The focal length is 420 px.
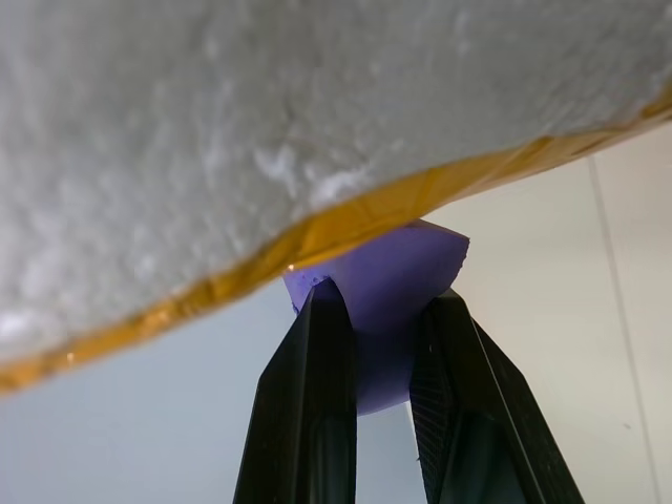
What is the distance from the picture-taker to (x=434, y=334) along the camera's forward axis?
0.072 m

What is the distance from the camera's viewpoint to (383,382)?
0.083 meters

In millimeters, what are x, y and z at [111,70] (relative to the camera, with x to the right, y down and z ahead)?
(-36, -30, 67)

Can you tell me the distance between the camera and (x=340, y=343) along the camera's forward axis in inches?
2.70

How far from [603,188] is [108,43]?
30.1 centimetres

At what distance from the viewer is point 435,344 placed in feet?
0.234

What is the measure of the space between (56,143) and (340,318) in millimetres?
58

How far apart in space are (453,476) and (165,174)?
72 mm

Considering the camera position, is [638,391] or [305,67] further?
[638,391]

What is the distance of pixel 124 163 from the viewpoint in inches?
2.95

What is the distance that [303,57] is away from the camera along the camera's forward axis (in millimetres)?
71

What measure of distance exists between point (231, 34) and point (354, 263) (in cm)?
4.3

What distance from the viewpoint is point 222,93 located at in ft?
0.234

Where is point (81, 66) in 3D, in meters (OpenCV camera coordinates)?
(-0.040, -0.030, 0.065)

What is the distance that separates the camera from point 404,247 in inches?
2.85

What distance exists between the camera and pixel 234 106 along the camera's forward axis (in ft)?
0.238

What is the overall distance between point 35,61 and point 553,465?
0.325ft

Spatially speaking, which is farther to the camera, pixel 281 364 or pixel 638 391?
pixel 638 391

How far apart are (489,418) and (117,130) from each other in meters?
0.077

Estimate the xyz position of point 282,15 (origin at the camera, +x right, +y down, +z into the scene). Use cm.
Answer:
(-0.9, -3.9, 6.8)

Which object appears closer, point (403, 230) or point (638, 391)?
point (403, 230)
